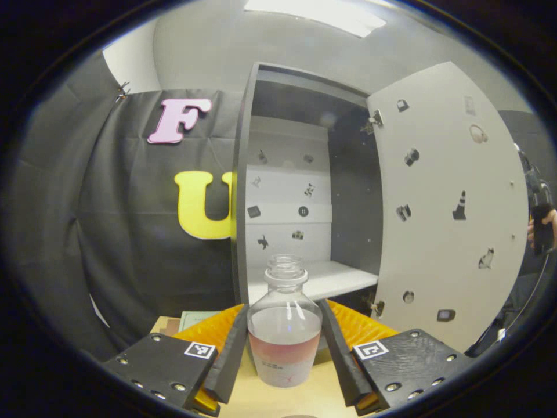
Of the two, the surface at 343,121 and the surface at 282,319, which is closest to the camera? Reply in plain English. Answer: For the surface at 343,121 versus the surface at 282,319, closer to the camera is the surface at 282,319.
What's the camera's distance to the coaster at 198,317 in m? Reply in plain English. Answer: The coaster at 198,317 is at a depth of 0.529 m.
From where this photo was taken, how far away is the surface at 348,79 in m? Reply in plain English. Answer: The distance from the camera to the surface at 348,79 is 1.252 m.
From where this photo was taken, how far away is the surface at 325,112 in m? Reply in plain English. Answer: The distance between the lens and the surface at 325,112 is 0.561 m.
The surface at 171,281 — depth in m? Reply in plain English. Answer: The distance between the lens and the surface at 171,281 is 0.635 m.
How far are the surface at 348,79 and the coaster at 198,317 from each other in m? Reply in plain English. Answer: Measured in 3D, the distance from the surface at 348,79 to the coaster at 198,317 is 2.224 m.
distance from camera to the surface at 148,180 in m? Reply in plain English. Answer: The surface at 148,180 appears at a camera distance of 0.649 m.
the depth at the surface at 253,269 in m? Reply in plain English. Answer: Judging by eye, the surface at 253,269 is 0.580 m from the camera.
